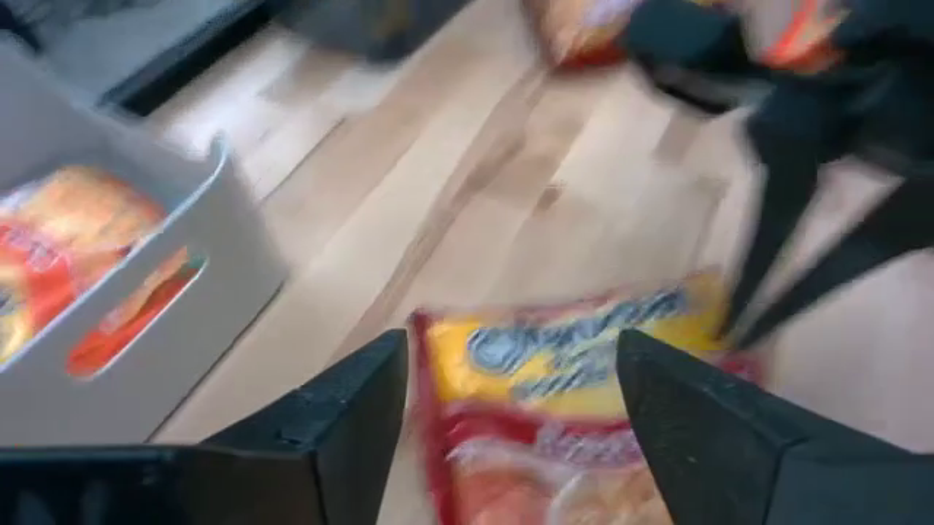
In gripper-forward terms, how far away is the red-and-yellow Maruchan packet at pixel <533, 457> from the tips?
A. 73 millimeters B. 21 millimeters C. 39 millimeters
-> C
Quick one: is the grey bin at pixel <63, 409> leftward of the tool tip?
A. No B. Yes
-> B
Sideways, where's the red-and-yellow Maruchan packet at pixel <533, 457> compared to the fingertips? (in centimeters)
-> right by 1.2 centimeters
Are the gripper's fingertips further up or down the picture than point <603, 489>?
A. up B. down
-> A
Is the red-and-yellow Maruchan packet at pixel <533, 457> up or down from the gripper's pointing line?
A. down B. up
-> A
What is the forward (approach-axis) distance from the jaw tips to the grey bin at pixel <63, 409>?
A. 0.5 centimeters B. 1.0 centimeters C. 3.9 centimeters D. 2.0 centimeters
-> C
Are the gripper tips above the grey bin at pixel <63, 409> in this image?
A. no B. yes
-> B
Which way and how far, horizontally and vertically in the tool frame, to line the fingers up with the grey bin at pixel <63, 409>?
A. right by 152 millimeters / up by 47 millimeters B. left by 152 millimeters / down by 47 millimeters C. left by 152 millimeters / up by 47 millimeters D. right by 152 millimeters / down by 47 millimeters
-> B
